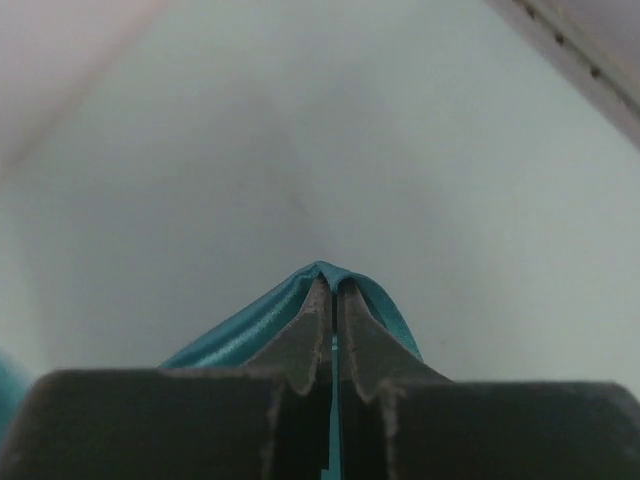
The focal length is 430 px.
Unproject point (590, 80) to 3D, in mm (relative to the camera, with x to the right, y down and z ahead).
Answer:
(218, -128, 334)

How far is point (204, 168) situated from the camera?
1.559 ft

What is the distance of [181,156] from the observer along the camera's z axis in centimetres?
49.1

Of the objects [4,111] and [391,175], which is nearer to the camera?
[391,175]

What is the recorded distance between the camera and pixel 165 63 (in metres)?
0.52

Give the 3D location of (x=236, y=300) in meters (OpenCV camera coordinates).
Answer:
(-0.083, 0.061, 0.438)

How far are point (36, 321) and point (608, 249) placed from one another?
62.6 centimetres

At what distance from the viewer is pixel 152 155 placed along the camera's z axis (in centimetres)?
50.9

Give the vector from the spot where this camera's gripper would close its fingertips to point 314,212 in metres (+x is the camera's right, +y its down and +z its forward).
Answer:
(-0.010, -0.043, 0.266)

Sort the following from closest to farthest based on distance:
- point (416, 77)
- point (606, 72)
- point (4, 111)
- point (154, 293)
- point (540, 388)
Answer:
1. point (540, 388)
2. point (606, 72)
3. point (416, 77)
4. point (154, 293)
5. point (4, 111)

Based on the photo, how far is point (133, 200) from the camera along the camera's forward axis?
511 mm

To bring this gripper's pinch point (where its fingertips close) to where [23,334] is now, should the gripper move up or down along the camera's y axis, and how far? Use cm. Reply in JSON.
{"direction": "down", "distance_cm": 10.3}

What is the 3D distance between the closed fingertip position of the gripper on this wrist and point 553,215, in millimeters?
258

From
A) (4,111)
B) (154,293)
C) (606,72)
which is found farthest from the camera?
(4,111)

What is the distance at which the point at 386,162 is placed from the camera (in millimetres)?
393

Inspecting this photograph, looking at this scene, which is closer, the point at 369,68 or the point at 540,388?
the point at 540,388

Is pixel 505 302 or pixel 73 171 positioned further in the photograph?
pixel 73 171

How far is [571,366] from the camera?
31.4 cm

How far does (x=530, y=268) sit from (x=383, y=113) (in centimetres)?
18.9

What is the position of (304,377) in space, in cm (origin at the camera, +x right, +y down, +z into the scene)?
(-0.2, 2.3, 7.2)

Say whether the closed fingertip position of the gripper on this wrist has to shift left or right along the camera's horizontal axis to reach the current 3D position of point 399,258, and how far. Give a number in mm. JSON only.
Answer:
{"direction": "right", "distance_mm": 65}

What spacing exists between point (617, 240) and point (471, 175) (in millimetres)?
120

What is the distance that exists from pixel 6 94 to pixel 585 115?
23.94 inches

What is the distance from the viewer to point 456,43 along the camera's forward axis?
0.38 m

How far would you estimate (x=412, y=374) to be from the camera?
0.07m

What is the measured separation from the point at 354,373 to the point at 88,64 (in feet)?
1.94

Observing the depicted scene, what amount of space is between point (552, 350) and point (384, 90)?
267mm
